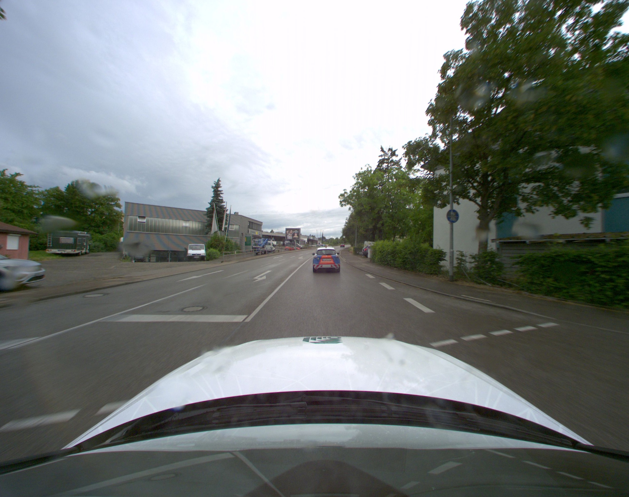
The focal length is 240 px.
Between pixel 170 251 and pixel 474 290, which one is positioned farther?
pixel 170 251

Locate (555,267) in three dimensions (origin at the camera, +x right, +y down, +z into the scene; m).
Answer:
(7.16, 0.60, 7.12)

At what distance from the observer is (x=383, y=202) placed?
36619mm

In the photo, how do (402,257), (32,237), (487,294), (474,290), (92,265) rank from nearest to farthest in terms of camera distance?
(487,294) → (474,290) → (402,257) → (92,265) → (32,237)

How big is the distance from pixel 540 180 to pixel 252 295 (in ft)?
37.5

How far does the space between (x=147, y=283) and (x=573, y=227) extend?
20.1 m

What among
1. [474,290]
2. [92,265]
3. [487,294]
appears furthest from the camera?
[92,265]

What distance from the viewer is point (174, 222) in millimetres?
38442

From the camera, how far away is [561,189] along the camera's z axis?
29.0 feet

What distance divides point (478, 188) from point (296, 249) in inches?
1779

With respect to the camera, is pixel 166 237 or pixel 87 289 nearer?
pixel 87 289

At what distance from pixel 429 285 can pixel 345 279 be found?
3762mm

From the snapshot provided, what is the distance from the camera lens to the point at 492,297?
271 inches

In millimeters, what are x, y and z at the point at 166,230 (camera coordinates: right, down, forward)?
(-24534, -2557, 37808)

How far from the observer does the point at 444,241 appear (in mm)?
16541

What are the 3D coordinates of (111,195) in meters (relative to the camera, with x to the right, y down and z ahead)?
(-42.52, -10.42, 48.14)

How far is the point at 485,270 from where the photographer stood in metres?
9.00

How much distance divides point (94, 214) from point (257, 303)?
5583 centimetres

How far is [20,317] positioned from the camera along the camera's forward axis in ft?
17.4

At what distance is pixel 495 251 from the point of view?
29.2ft

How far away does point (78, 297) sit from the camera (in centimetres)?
758

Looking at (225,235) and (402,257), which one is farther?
(225,235)

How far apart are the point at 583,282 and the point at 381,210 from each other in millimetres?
33802
